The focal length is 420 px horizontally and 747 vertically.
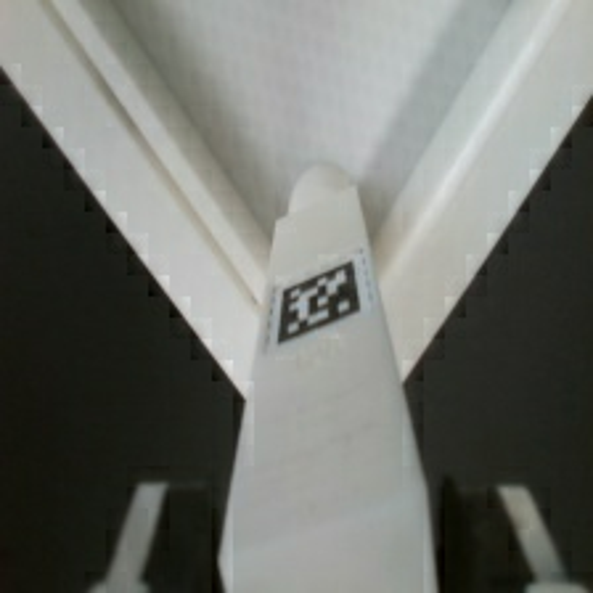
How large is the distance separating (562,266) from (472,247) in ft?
0.209

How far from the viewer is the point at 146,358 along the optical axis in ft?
0.690

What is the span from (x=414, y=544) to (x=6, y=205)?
0.678 feet

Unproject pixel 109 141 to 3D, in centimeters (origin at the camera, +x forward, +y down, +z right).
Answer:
(15.7, -3.2, -7.1)

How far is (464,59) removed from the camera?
17.6 centimetres

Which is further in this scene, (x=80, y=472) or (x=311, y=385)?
(x=80, y=472)

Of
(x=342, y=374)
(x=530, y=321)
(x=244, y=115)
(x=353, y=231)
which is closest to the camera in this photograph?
(x=342, y=374)

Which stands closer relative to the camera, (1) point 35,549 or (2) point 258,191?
(2) point 258,191

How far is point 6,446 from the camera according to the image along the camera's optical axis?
222 millimetres

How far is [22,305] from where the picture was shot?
20.5 cm

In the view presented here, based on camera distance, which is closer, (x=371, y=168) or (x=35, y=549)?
(x=371, y=168)

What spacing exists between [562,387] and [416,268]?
0.331 feet

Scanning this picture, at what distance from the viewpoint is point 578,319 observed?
7.99 inches

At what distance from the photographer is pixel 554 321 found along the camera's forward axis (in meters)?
0.203

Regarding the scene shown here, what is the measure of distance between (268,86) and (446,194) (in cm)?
7.7

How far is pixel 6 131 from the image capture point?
0.611 ft

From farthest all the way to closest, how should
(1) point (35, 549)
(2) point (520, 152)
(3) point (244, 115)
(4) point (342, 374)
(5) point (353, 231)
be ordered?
(1) point (35, 549) > (3) point (244, 115) > (2) point (520, 152) > (5) point (353, 231) > (4) point (342, 374)

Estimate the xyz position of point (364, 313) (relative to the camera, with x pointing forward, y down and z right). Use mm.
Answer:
(96, 3, 15)

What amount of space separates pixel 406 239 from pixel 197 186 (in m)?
0.083

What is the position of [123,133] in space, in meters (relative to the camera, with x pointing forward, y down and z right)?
(0.157, -0.033, -0.066)

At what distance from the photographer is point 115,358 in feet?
0.691

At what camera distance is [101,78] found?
155mm

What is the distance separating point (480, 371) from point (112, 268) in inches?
7.16
